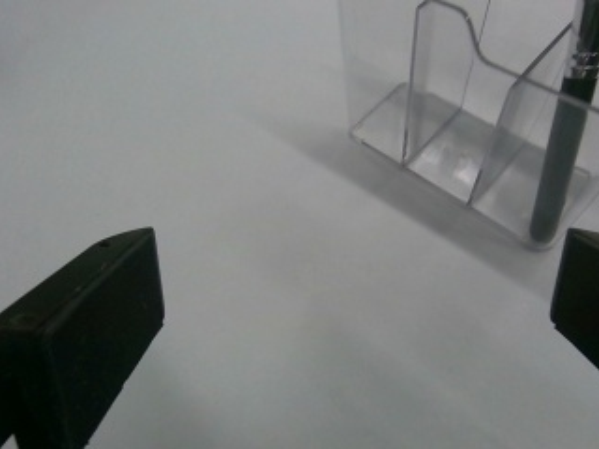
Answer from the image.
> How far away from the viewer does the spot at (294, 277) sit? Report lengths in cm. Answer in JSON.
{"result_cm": 20.5}
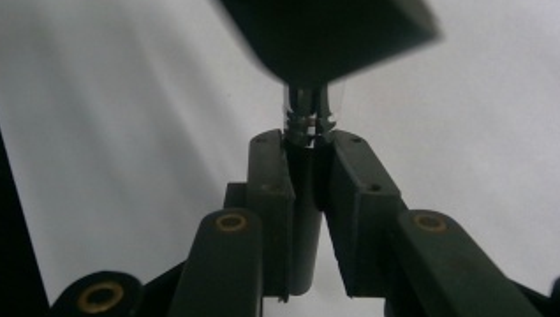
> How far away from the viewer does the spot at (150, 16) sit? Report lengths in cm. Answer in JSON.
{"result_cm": 20.5}
